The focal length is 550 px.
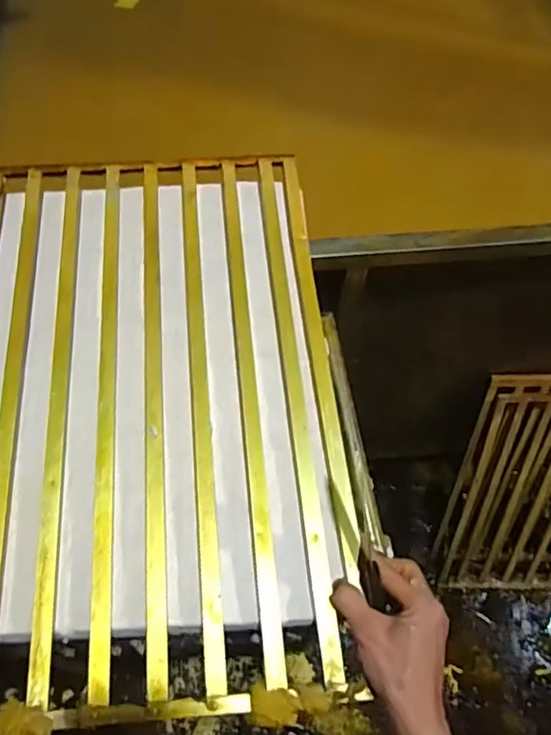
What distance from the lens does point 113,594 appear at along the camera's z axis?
453 millimetres

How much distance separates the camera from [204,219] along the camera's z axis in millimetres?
655

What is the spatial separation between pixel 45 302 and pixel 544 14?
1110 mm

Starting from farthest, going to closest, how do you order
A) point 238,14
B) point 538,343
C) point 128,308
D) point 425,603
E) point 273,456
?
1. point 238,14
2. point 538,343
3. point 128,308
4. point 273,456
5. point 425,603

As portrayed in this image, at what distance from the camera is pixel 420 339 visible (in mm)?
1030

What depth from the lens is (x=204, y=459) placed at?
51.6 centimetres

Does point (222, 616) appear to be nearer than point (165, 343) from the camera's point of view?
Yes

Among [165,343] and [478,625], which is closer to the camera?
[165,343]

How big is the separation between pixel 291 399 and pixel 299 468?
0.231ft

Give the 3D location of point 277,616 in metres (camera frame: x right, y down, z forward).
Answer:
(0.000, 0.206, 0.453)

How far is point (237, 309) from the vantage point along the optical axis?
602 mm

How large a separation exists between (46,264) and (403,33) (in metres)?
0.884

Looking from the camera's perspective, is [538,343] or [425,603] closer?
[425,603]

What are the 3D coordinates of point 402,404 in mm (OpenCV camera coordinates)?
(241, 75, 1091)

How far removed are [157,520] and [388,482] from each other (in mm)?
1105

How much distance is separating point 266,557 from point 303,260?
33.1 cm

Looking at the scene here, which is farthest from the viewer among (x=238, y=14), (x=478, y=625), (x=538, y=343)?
(x=478, y=625)

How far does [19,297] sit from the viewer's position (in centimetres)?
58.4

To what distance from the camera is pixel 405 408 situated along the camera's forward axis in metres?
1.096

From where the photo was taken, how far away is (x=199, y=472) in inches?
19.96

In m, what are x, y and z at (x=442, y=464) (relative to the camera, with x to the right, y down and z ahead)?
(0.459, 0.274, 1.580)

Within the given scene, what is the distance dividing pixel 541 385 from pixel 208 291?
2.539 ft

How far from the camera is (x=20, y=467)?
1.667 ft
